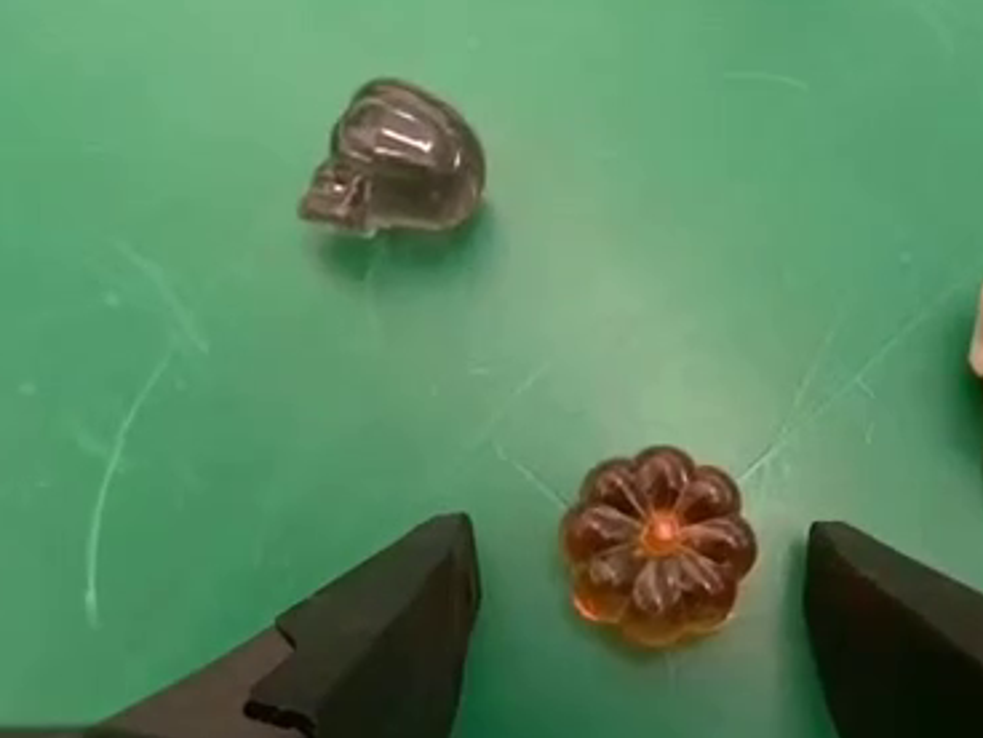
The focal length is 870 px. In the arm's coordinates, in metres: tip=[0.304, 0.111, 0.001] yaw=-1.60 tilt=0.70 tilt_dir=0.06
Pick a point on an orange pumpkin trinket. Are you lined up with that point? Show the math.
Orange pumpkin trinket: pixel (658, 546)
Going straight down, the gripper lands at: (646, 556)
Error right in the picture ~ 0.002 m
Error up in the picture ~ 0.001 m
Picture right, in the arm's axes = (cos(yaw), sin(yaw)) = (cos(-1.60), sin(-1.60)) = (-0.029, -1.000)
Picture up, in the arm's axes = (-sin(yaw), cos(yaw)) = (1.000, -0.029)
Move = error right * picture right + error up * picture up = 0.002 * (-0.029, -1.000) + 0.001 * (1.000, -0.029) = (0.001, -0.002) m
New position = tip + move = (0.304, 0.111) + (0.001, -0.002) = (0.305, 0.109) m
Length of the move = sqrt(0.001**2 + (-0.002)**2) = 0.002 m
Lined up (within 0.02 m)? 0.002 < 0.02, so yes
